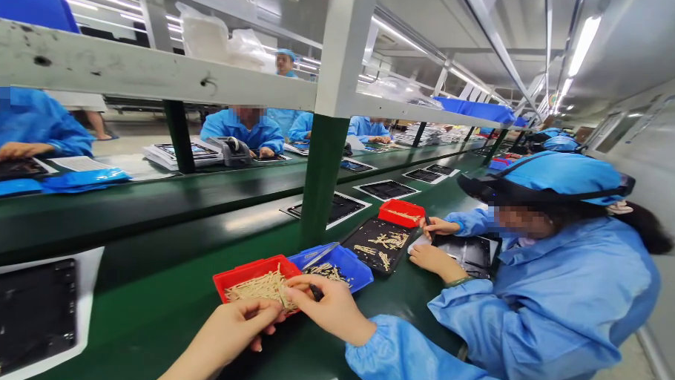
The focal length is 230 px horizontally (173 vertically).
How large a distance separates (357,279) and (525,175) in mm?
420

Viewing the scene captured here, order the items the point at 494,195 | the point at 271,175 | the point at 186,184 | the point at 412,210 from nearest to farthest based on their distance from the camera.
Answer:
the point at 494,195 → the point at 412,210 → the point at 186,184 → the point at 271,175

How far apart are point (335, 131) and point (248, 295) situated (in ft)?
1.29

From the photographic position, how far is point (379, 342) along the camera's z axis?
10.83 inches

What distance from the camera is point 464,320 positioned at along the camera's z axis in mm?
371

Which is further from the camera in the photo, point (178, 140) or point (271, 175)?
point (271, 175)

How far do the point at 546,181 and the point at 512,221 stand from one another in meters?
0.14

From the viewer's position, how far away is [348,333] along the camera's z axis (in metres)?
0.28

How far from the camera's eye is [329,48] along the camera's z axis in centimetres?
31.0

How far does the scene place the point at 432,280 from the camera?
49.9 cm

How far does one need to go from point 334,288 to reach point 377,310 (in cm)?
19.7

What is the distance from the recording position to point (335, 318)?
29.1 cm

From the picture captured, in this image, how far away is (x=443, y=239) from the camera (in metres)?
0.68

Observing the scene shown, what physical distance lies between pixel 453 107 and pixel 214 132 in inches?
62.55

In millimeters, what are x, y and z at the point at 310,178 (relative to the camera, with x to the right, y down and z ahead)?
(-47, -27, 417)

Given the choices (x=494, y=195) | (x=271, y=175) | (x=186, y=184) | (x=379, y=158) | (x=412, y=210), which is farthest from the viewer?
(x=379, y=158)

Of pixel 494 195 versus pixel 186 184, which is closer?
pixel 494 195

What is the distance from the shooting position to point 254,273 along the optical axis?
0.46 m

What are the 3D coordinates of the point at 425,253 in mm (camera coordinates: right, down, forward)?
(207, 198, 529)

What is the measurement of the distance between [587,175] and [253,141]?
135.3 centimetres

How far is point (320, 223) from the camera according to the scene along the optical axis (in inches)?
18.09

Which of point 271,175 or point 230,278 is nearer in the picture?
point 230,278

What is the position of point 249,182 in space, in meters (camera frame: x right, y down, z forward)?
(-0.446, -0.050, 1.235)
